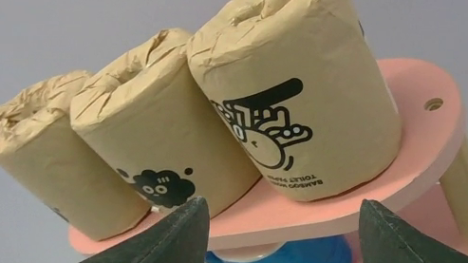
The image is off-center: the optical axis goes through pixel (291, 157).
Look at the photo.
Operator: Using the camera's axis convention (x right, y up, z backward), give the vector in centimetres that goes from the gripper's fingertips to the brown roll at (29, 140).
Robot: (-18.6, 3.0, -14.6)
